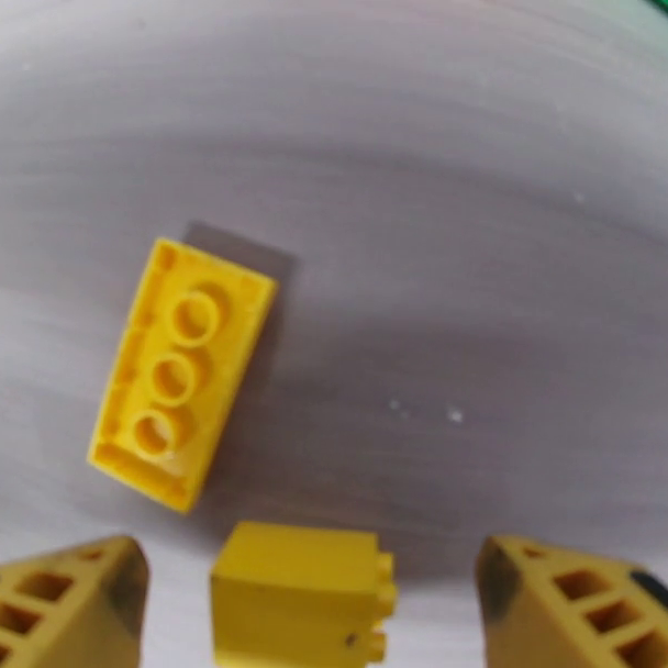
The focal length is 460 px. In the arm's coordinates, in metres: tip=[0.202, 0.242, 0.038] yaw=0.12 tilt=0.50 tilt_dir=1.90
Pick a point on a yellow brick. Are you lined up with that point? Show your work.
Yellow brick: at (305, 602)
Where the gripper would land: (327, 560)
Error right in the picture ≈ -0.004 m
Error up in the picture ≈ -0.008 m
Picture right, in the arm's axes = (cos(yaw), sin(yaw)) = (cos(0.12), sin(0.12)) = (0.993, 0.120)
Picture up, in the arm's axes = (-sin(yaw), cos(yaw)) = (-0.120, 0.993)
Move = error right * picture right + error up * picture up = -0.004 * (0.993, 0.120) + (-0.008) * (-0.120, 0.993) = (-0.003, -0.008) m
Target = tip + move = (0.202, 0.242) + (-0.003, -0.008) = (0.199, 0.234) m
Distance to move = sqrt((-0.003)^2 + (-0.008)^2) = 0.009 m
Lined up (within 0.02 m)? 0.009 < 0.02, so yes
